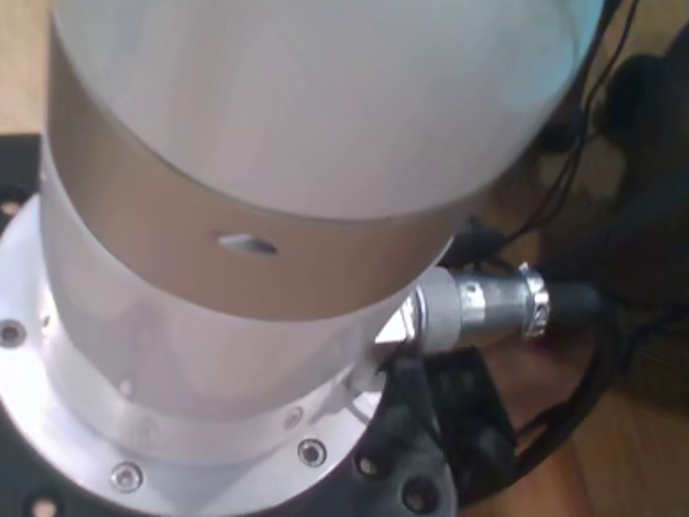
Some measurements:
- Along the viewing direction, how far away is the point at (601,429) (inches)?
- Roughly 47.9 in.
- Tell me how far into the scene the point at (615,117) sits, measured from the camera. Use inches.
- Roughly 56.8 in.
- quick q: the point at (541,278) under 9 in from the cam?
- No.
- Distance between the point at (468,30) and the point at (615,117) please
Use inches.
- Roughly 53.7 in.
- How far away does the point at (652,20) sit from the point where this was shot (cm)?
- Roughly 153.9 cm.
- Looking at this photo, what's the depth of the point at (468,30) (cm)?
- Roughly 13.1 cm.
